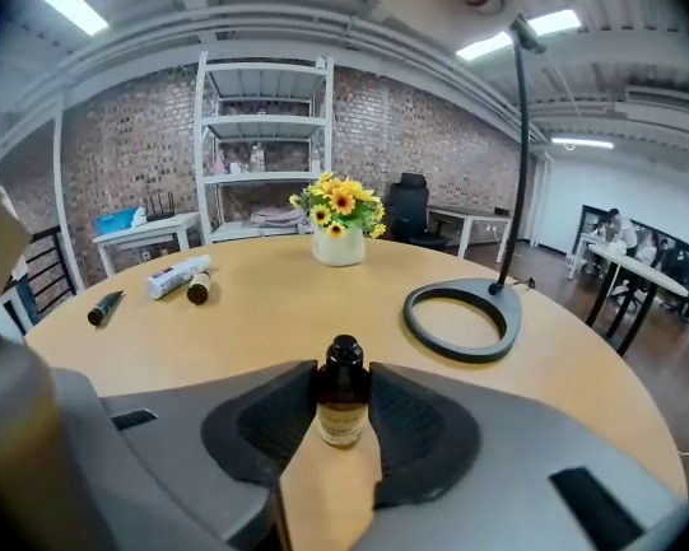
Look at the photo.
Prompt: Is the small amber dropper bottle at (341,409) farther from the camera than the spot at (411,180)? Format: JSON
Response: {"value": false}

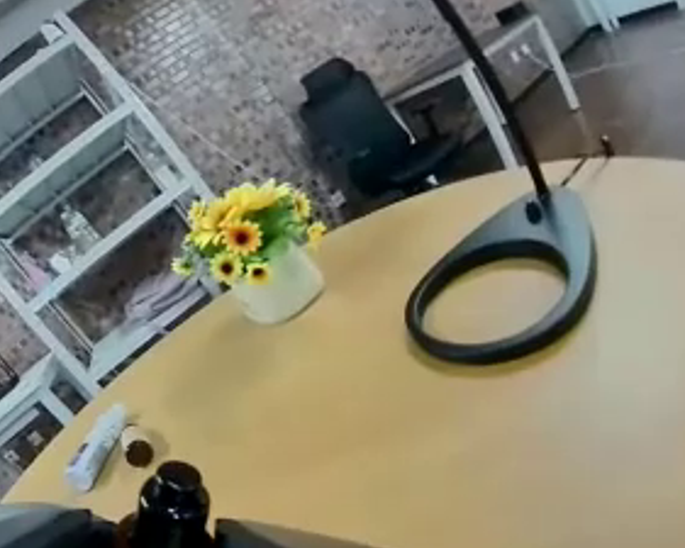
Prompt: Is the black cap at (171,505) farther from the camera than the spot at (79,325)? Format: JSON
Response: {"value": false}

